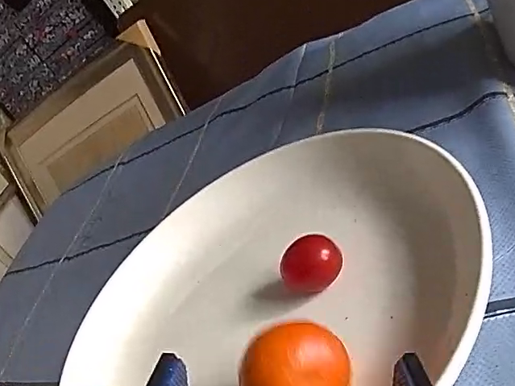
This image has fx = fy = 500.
Question: Suppose the image is mirrored top-to-bottom; is the orange at pixel (293, 375) then positioned higher in it than the red cherry tomato at pixel (311, 263)?
(1) no (2) yes
Answer: 2

Question: Sweeping your gaze down the frame from its upper edge, which would you notice first, the red cherry tomato at pixel (311, 263) or the orange at pixel (293, 375)?
(1) the orange (2) the red cherry tomato
Answer: 2

